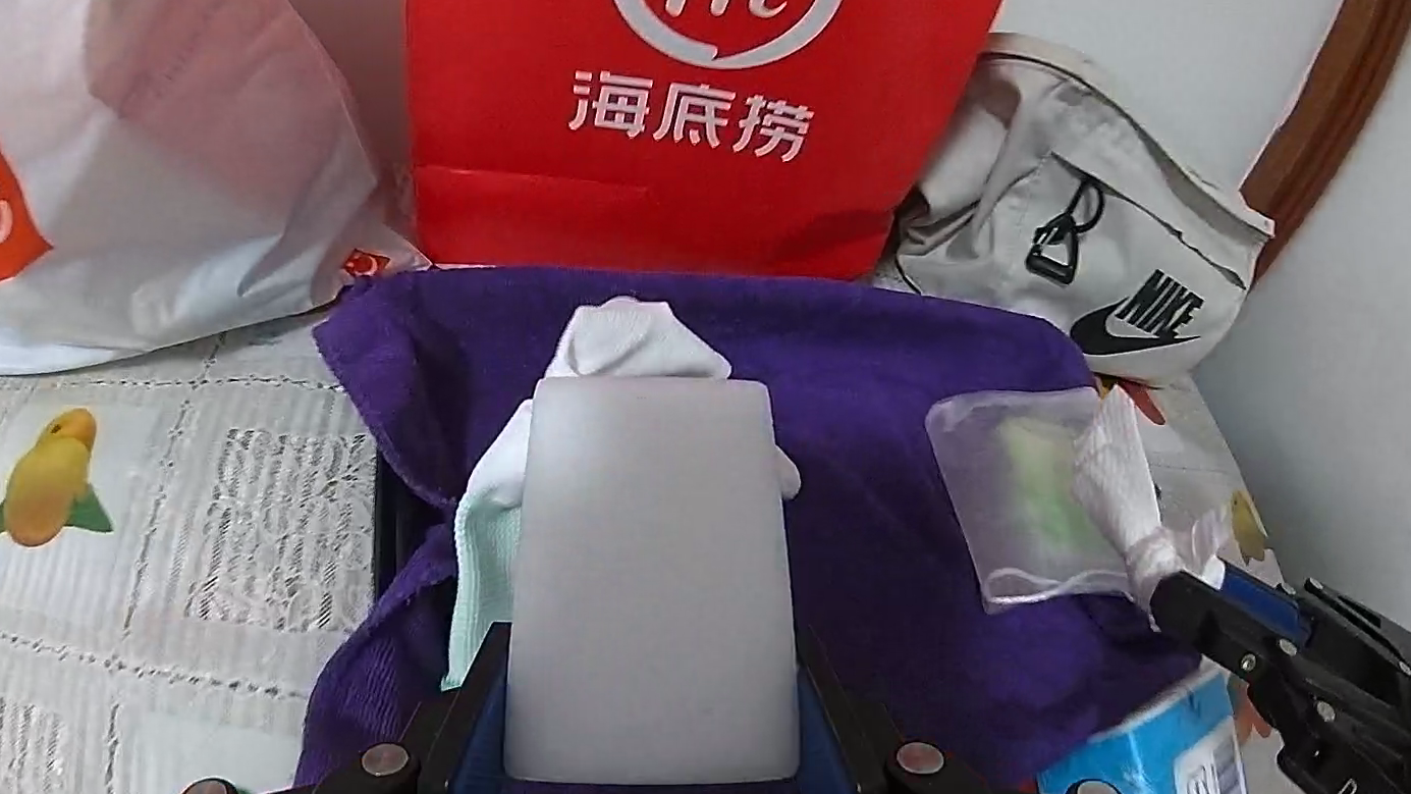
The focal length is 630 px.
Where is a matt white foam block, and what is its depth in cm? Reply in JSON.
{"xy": [651, 666], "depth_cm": 10.0}
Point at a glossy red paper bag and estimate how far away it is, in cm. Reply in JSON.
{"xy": [702, 12], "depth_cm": 17.7}
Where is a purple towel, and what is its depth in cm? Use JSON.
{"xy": [436, 358], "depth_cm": 20.9}
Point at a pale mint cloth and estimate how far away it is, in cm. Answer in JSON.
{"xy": [635, 339], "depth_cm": 15.8}
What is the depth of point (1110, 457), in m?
0.178
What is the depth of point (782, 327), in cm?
26.2
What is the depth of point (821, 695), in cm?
9.3
